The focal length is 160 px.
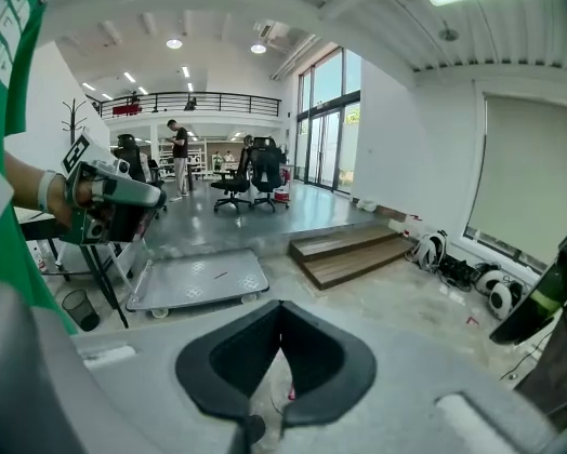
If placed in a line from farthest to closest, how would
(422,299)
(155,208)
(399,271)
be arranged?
(399,271) > (422,299) > (155,208)

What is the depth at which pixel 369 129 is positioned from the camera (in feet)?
9.06

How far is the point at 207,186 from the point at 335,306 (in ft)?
13.58

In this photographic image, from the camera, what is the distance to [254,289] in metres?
1.15

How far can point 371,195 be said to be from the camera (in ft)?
9.94

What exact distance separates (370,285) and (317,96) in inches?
225.68

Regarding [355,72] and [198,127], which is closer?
[355,72]

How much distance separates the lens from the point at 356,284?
1464mm

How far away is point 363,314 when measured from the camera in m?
1.14

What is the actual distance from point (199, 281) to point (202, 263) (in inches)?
9.88

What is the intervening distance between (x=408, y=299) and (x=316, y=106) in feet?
18.55

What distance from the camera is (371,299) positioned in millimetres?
1273

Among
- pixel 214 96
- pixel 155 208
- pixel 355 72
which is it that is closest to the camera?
pixel 155 208

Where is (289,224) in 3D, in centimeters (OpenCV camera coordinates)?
(7.7, -3.4, 209.0)

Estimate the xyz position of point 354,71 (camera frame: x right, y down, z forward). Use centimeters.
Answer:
(180.4, -393.2, 291.7)

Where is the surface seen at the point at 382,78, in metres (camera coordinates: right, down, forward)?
(1.912, -2.844, 2.117)

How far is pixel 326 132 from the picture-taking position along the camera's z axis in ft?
14.60

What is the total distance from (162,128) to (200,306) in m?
6.12

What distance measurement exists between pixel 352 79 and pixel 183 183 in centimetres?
478.5

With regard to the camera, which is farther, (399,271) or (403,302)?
(399,271)

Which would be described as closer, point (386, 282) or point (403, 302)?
point (403, 302)

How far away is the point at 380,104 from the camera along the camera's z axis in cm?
237.8

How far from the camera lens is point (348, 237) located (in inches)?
80.39
